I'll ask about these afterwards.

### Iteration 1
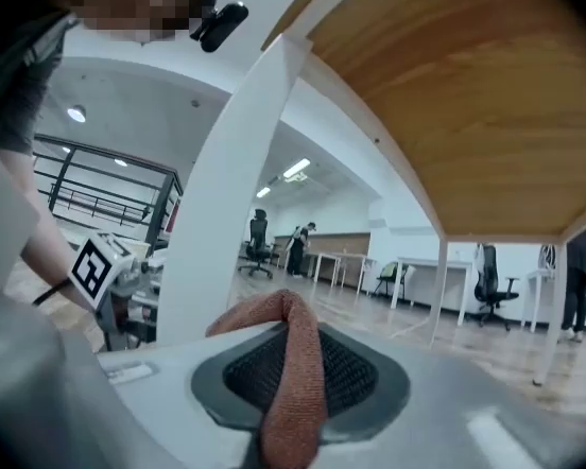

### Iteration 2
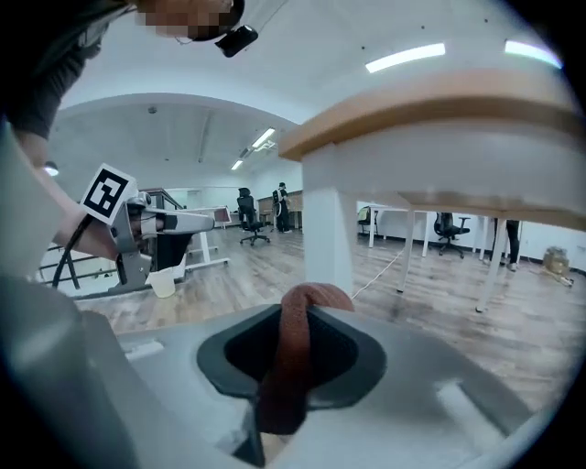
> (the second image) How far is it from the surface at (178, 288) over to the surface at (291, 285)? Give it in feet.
approx 3.6ft
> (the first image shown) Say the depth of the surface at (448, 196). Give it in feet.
1.4ft from the camera.
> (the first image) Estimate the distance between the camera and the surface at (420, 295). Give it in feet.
About 7.1ft from the camera.
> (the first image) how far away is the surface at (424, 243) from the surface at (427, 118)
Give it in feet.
9.9ft
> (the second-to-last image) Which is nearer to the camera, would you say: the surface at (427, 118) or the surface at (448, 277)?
It looks like the surface at (427, 118) is nearer.
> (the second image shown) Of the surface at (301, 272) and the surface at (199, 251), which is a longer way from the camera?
The surface at (199, 251) is the farther one.
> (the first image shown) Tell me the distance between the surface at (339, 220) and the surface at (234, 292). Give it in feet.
11.7ft or so.
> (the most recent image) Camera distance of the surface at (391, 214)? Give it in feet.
Approximately 8.6ft.
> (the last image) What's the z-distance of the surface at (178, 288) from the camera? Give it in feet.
3.4ft.
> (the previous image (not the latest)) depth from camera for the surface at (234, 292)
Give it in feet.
Roughly 4.4ft from the viewpoint.
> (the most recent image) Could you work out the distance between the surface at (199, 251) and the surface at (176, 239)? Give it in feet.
They're about 8.3ft apart.
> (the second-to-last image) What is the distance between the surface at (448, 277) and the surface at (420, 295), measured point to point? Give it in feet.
Estimated: 1.9ft.
